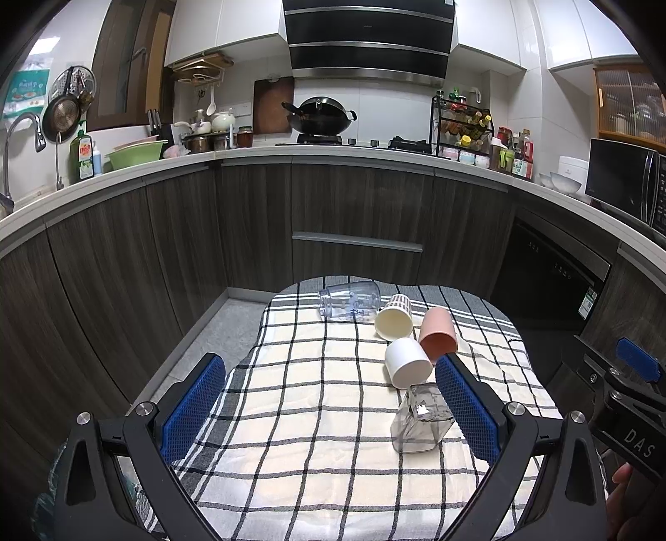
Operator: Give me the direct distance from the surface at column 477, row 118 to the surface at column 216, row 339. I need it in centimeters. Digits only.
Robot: 179.5
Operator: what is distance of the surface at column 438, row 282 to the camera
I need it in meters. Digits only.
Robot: 1.160
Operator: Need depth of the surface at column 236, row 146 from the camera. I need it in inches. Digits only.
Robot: 53.2
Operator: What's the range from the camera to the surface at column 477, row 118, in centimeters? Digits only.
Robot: 100.6
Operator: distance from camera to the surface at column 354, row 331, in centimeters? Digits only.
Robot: 50.9
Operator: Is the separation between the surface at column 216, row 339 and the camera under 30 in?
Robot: No
